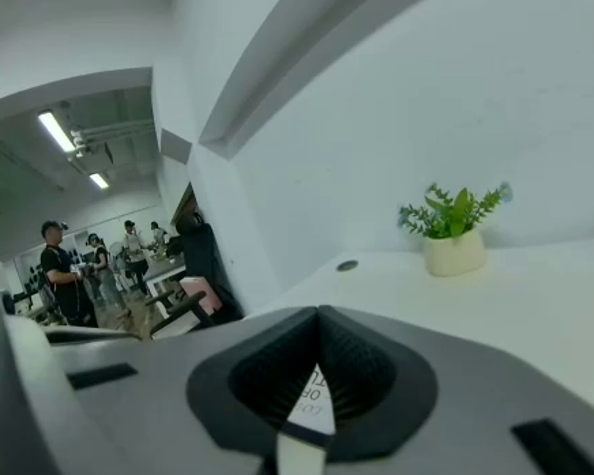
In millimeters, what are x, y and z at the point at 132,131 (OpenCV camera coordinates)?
(-2831, -1666, 2722)

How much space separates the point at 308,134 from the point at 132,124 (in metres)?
3.590

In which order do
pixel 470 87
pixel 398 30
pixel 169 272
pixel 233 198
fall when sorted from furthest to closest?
pixel 169 272 > pixel 233 198 > pixel 398 30 > pixel 470 87

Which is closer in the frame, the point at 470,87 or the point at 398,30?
the point at 470,87

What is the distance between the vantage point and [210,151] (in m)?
1.135

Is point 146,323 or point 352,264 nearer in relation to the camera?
point 352,264

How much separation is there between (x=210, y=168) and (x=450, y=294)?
1.253m

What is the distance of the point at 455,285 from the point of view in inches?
12.21

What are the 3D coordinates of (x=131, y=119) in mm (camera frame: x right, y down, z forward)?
(-2853, -1857, 2633)

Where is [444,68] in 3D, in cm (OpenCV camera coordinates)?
(29.8, -33.2, 26.8)

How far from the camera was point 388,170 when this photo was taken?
1.549 ft

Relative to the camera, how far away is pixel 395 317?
1.036 feet

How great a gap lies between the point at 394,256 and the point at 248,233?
907 mm

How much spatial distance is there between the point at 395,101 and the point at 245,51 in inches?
18.98

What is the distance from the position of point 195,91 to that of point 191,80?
0.381ft

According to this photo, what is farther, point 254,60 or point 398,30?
point 254,60

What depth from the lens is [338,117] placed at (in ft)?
1.699

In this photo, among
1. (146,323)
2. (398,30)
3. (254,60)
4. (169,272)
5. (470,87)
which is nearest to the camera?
(470,87)

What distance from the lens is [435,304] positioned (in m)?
0.298

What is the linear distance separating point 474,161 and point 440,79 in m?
0.186

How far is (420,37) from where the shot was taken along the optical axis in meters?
0.266

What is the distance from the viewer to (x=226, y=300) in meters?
1.381

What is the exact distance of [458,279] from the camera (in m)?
0.319
